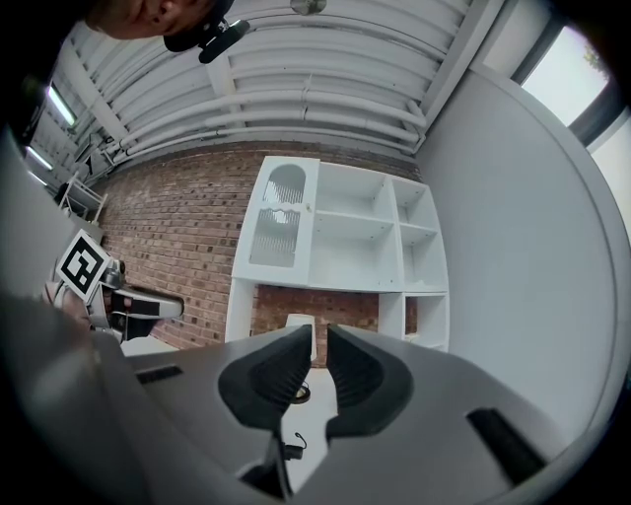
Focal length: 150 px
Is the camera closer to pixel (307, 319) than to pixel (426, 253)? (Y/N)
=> Y.
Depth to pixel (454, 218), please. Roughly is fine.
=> 850 mm from the camera.
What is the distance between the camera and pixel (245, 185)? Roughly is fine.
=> Pixel (245, 185) sits about 1051 mm away.
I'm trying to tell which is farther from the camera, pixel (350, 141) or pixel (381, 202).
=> The farther one is pixel (350, 141).
